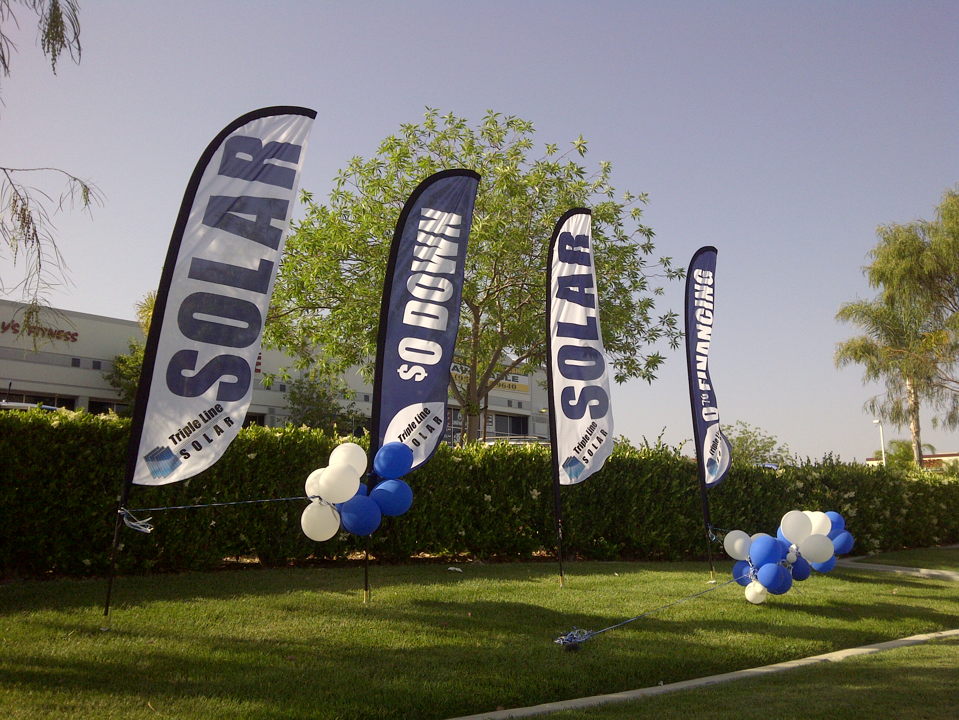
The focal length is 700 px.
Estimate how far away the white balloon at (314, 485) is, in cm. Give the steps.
Endpoints: (317, 469), (312, 498)
Actual size ~ 29.8 cm
Size in the image = sqrt((317 - 312)**2 + (498 - 469)**2) = 29 px
Depth = focal length * actual size / size in the image = 700 * 29.8 / 29 = 719.3 cm
